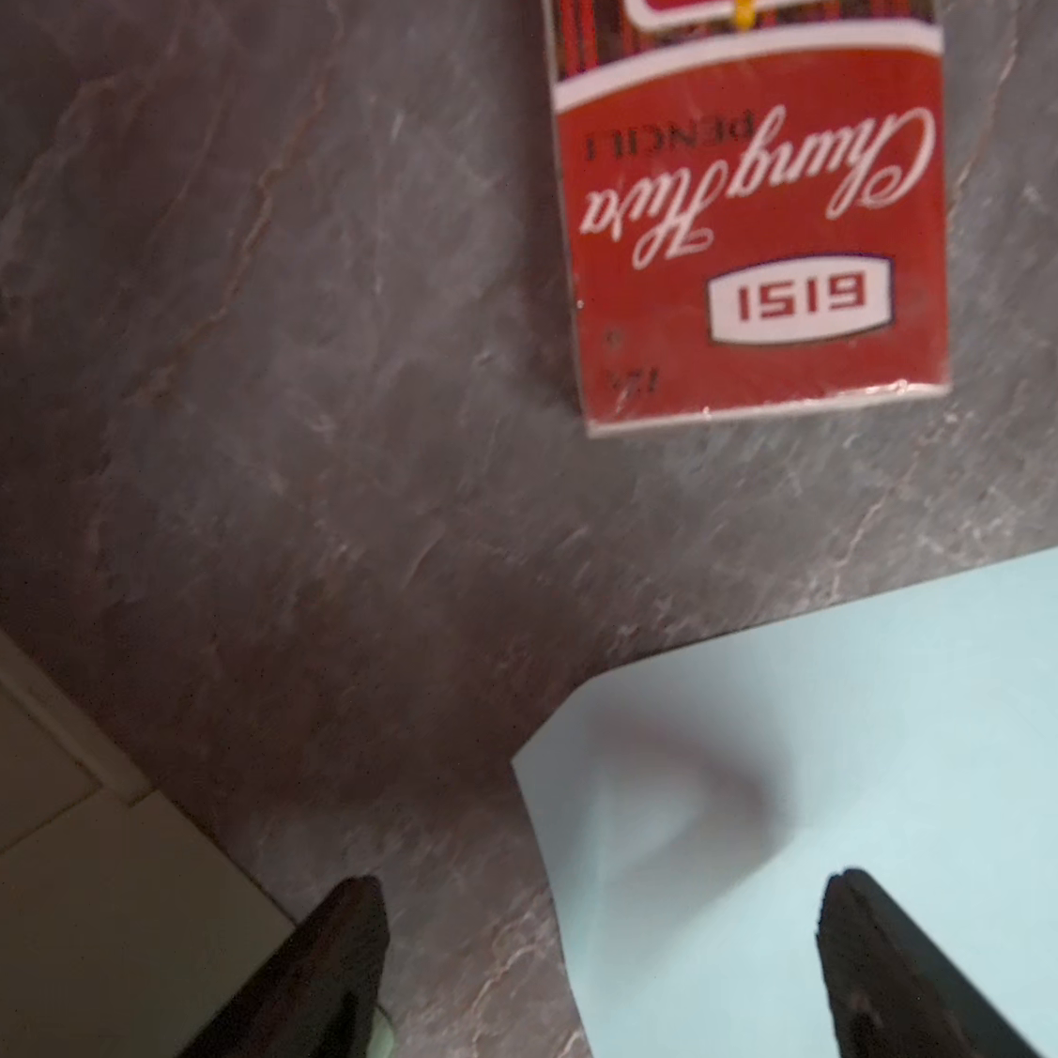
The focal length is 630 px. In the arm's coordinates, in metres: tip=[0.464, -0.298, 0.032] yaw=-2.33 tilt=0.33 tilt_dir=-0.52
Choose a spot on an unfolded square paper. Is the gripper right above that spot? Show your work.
Unfolded square paper: at (978, 769)
Going straight down, the gripper lands at: (611, 839)
Offset right in the image ≈ 0.061 m
Offset up in the image ≈ 0.014 m
Image right, in the arm's axes = (cos(yaw), sin(yaw)) = (cos(-2.33), sin(-2.33)) = (-0.688, -0.725)
Image up, in the arm's axes = (-sin(yaw), cos(yaw)) = (0.725, -0.688)
Move = offset right × image right + offset up × image up = 0.061 × (-0.688, -0.725) + 0.014 × (0.725, -0.688) = (-0.032, -0.054) m
Target = tip + move = (0.464, -0.298) + (-0.032, -0.054) = (0.432, -0.352) m
Distance to move = √((-0.032)² + (-0.054)²) = 0.063 m
Lined up (within 0.02 m)? 0.063 ≥ 0.02, so no
